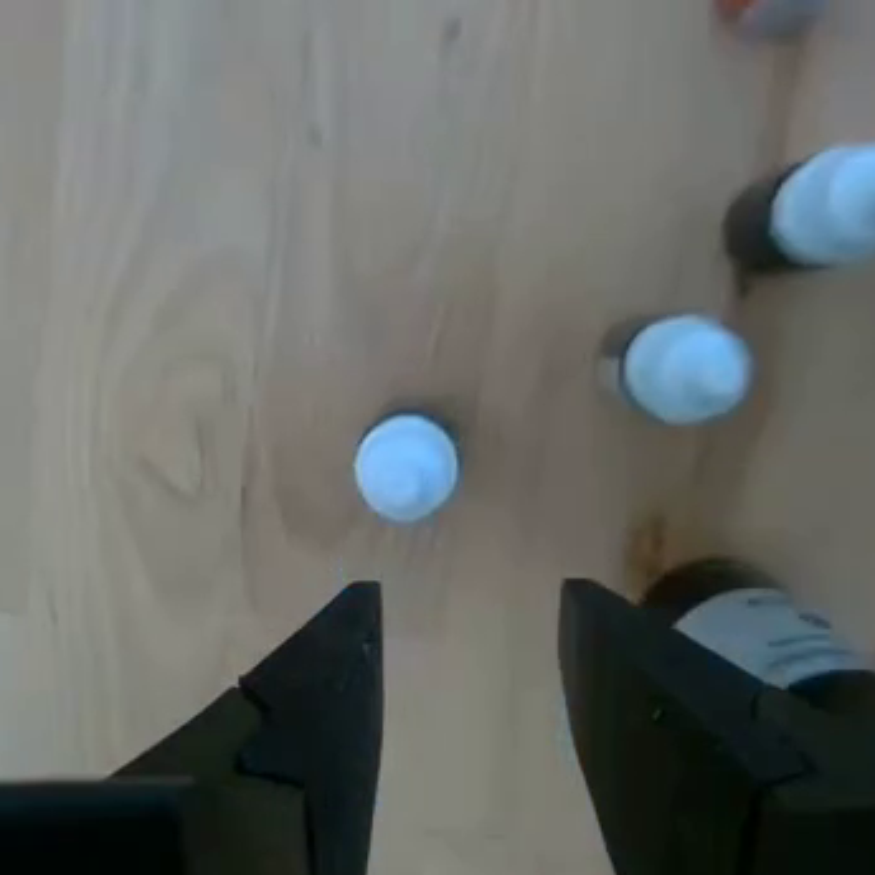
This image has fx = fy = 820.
<question>Which side of the image centre has room free of the small white-capped bottle near [820, 216], right or left?</question>
<answer>Left</answer>
<question>To push the small white-capped bottle near [820, 216] away from the pale bottle cap near [409, 467], which side of the small white-capped bottle near [820, 216] does my hand go on, right or left, from the camera's view?</question>
<answer>Left</answer>
